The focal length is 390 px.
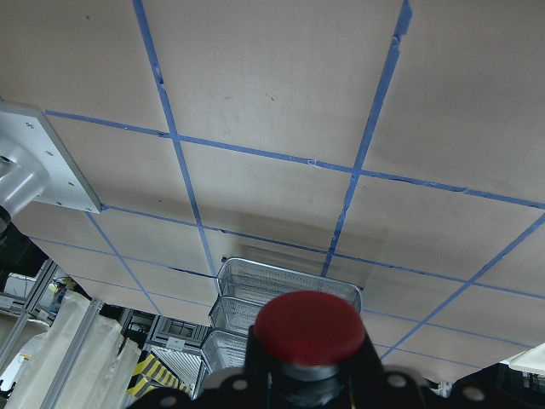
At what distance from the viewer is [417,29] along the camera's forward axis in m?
0.325

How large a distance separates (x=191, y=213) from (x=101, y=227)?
261 millimetres

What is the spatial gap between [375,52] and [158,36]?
21.0 cm

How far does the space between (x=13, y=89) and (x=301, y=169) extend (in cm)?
39.1

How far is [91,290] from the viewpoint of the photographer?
1272 millimetres

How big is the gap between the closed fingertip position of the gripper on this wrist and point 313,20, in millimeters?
282

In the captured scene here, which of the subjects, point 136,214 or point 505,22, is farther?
point 136,214

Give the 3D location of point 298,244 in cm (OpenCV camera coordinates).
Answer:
(3.9, 7.0, 68.4)

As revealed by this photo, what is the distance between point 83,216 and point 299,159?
1.730 feet

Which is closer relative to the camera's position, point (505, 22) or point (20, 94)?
point (505, 22)

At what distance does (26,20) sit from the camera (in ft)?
1.343

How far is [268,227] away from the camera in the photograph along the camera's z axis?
0.658 meters

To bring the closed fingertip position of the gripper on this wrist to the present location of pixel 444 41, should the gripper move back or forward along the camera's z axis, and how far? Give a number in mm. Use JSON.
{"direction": "forward", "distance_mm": 168}

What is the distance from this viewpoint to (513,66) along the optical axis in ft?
1.091

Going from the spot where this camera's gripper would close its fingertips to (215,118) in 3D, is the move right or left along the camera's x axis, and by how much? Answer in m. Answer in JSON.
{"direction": "left", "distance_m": 0.085}

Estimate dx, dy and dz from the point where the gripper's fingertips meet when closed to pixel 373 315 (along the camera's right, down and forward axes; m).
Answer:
(0.207, 0.194, 0.727)

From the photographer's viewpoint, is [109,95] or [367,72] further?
[109,95]

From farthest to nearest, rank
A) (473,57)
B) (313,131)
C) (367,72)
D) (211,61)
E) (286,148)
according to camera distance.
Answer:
(286,148)
(313,131)
(211,61)
(367,72)
(473,57)

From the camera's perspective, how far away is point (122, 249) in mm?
898

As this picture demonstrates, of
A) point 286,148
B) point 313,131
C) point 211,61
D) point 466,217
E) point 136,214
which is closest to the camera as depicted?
point 211,61

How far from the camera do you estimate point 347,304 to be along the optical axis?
0.143 m

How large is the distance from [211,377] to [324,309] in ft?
0.152

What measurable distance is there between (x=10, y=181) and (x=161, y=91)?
323 millimetres

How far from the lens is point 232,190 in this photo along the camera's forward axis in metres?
0.590

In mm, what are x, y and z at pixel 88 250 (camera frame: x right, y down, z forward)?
(-460, 115, 963)

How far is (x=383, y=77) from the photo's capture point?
37.0 centimetres

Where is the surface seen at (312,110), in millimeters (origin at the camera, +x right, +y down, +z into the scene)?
(40, -100, 424)
